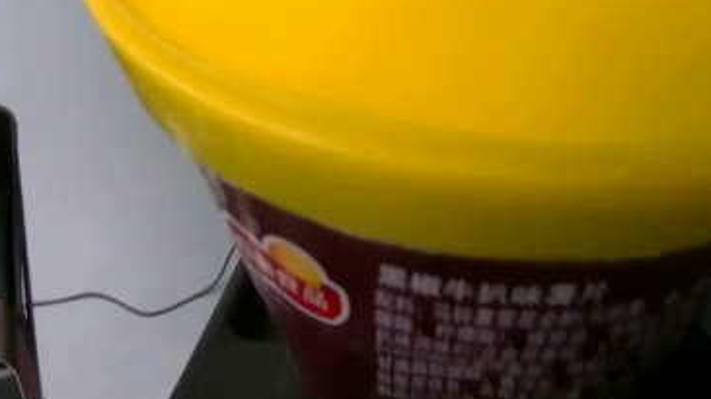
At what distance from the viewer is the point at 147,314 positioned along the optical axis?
118.5 cm

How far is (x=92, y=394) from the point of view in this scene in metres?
1.139

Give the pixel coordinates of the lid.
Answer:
[515, 16]

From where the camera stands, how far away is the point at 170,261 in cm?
122.6

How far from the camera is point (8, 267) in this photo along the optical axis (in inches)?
19.17

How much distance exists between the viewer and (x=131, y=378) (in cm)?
114.5
